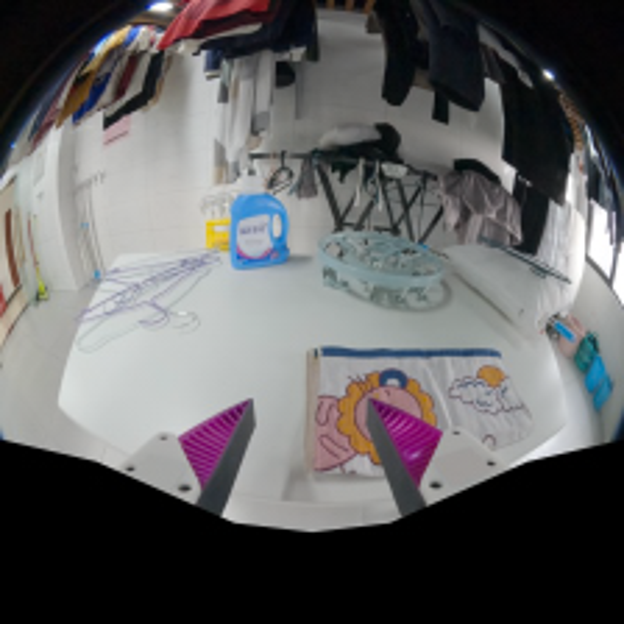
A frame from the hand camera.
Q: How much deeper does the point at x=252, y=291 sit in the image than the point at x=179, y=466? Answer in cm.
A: 43.5
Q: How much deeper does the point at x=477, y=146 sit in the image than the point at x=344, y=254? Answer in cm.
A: 57.9
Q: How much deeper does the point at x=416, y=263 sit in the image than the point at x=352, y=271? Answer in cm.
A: 10.2
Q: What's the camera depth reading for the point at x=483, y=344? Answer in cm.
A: 39.5
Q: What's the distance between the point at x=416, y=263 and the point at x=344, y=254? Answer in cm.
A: 18.8
